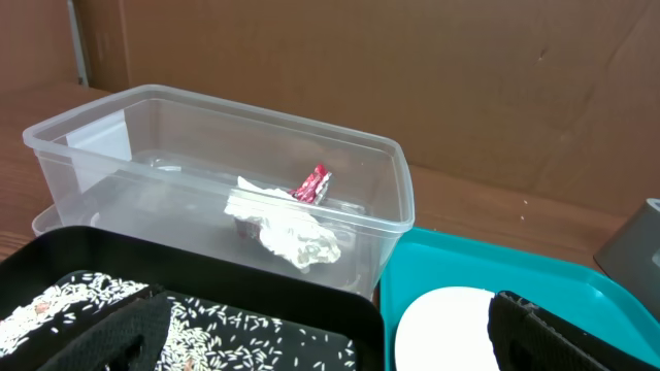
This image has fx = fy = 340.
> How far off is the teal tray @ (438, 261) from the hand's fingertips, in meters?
The teal tray @ (438, 261) is 0.327m away.
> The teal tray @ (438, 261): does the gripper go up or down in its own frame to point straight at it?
It's down in the gripper's frame.
